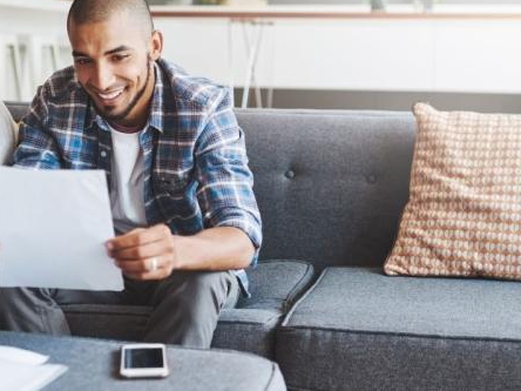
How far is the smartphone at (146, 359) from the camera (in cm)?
133.4
